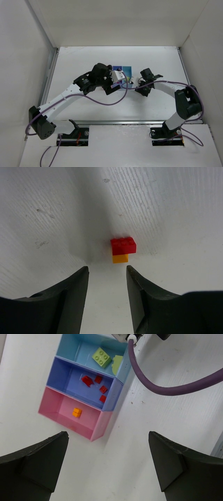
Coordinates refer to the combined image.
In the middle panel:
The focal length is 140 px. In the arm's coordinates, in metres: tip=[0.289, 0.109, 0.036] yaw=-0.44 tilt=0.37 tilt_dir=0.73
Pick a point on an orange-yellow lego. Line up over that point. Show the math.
Orange-yellow lego: at (120, 258)
Spot straight below the gripper: (106, 262)
Offset right in the image ≈ 0.014 m
Offset up in the image ≈ 0.014 m
Image right, in the arm's axes = (cos(yaw), sin(yaw)) = (cos(-0.44), sin(-0.44)) = (0.905, -0.426)
Image up, in the arm's axes = (-sin(yaw), cos(yaw)) = (0.426, 0.905)
Move = offset right · image right + offset up · image up = 0.014 · (0.905, -0.426) + 0.014 · (0.426, 0.905) = (0.019, 0.007) m
Target = tip + move = (0.289, 0.109) + (0.019, 0.007) = (0.308, 0.116) m
Distance to move = √(0.019² + 0.007²) = 0.02025 m
Lined up before moving (within 0.02 m)? 0.02025 ≥ 0.02, so no
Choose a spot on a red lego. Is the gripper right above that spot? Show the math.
Red lego: at (123, 245)
Spot straight below the gripper: (106, 262)
Offset right in the image ≈ 0.017 m
Offset up in the image ≈ 0.030 m
Image right, in the arm's axes = (cos(yaw), sin(yaw)) = (cos(-0.44), sin(-0.44)) = (0.905, -0.426)
Image up, in the arm's axes = (-sin(yaw), cos(yaw)) = (0.426, 0.905)
Move = offset right · image right + offset up · image up = 0.017 · (0.905, -0.426) + 0.030 · (0.426, 0.905) = (0.028, 0.020) m
Target = tip + move = (0.289, 0.109) + (0.028, 0.020) = (0.317, 0.129) m
Distance to move = √(0.028² + 0.020²) = 0.034 m
Lined up (within 0.02 m)? 0.034 ≥ 0.02, so no
